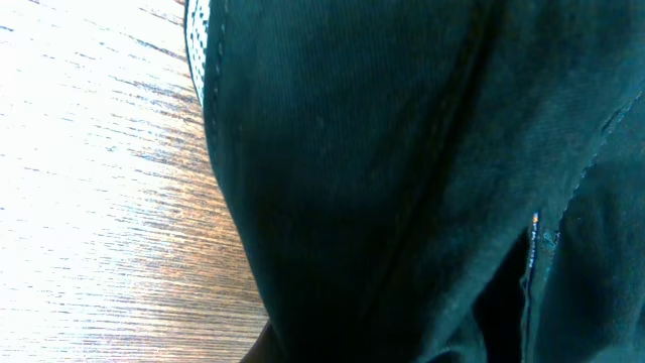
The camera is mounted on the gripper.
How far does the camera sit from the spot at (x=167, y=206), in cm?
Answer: The camera is 7.5cm from the spot at (x=167, y=206).
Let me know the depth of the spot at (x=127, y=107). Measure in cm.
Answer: It's roughly 6.4cm from the lens.
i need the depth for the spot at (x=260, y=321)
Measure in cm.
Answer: Estimated at 9.7cm.
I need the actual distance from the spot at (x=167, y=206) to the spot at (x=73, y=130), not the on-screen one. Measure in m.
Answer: Looks like 0.023m.
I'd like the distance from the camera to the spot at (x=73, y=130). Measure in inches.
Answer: The camera is 2.5in from the spot at (x=73, y=130).
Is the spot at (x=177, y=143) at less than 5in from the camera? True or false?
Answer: true
